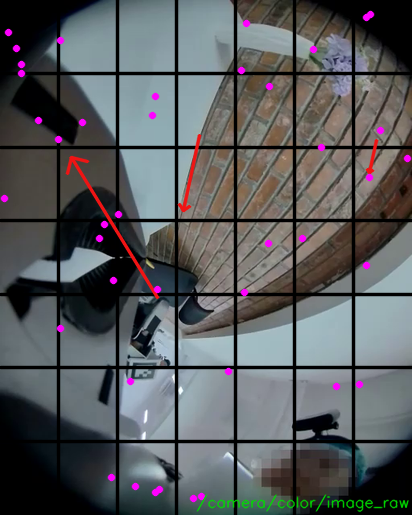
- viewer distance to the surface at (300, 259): 0.397 m.
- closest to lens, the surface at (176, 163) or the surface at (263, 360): The surface at (176, 163).
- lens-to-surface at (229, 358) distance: 1.443 m.
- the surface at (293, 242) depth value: 0.381 m.
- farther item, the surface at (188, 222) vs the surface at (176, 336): The surface at (176, 336).
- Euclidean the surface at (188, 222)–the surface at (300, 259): 0.508 m.
